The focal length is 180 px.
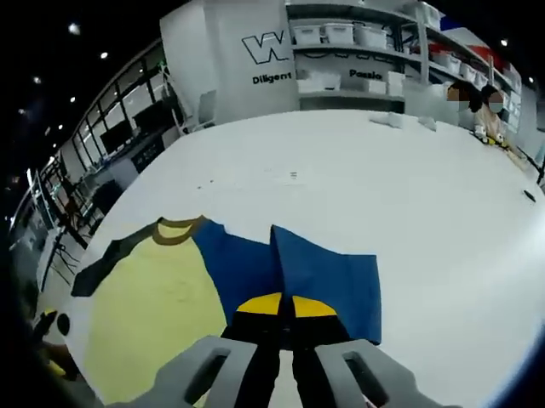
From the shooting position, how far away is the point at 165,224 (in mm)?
316

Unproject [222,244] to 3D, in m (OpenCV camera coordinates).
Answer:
(-0.092, 0.048, 0.263)

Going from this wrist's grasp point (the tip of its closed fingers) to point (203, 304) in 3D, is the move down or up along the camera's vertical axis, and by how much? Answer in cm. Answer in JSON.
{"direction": "down", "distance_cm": 6.4}

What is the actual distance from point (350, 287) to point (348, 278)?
11 millimetres

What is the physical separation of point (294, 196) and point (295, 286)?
8.77 inches

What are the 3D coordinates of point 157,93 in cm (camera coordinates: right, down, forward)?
(-235.9, -226.2, 218.2)

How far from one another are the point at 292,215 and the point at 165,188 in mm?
401

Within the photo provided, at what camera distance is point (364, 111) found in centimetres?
70.9

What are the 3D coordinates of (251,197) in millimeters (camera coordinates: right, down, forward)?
(-59, -30, 341)

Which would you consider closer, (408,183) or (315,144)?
(408,183)

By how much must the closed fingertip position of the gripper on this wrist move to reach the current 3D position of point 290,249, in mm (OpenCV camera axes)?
(-5, -26, 16)

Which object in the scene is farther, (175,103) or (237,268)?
(175,103)

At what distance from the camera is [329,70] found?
5.676ft

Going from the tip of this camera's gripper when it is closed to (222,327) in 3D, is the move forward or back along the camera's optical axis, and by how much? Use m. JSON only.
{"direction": "forward", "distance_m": 0.043}

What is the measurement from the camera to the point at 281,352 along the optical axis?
0.490 feet

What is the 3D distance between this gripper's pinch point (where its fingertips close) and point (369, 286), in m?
0.109

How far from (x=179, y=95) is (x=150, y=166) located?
71.89 inches

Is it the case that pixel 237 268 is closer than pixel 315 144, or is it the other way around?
pixel 237 268

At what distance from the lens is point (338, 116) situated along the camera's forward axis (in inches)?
25.79

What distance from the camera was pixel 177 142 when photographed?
0.819 metres

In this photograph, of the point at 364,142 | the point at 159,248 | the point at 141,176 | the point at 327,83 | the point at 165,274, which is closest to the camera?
the point at 165,274

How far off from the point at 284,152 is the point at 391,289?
1.313 feet

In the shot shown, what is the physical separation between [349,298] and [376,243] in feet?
0.326

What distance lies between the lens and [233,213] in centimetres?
31.6

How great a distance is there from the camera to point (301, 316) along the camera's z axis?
8.0 centimetres

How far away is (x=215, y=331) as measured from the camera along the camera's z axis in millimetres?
165

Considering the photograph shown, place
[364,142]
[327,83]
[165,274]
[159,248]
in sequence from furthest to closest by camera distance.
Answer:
1. [327,83]
2. [364,142]
3. [159,248]
4. [165,274]
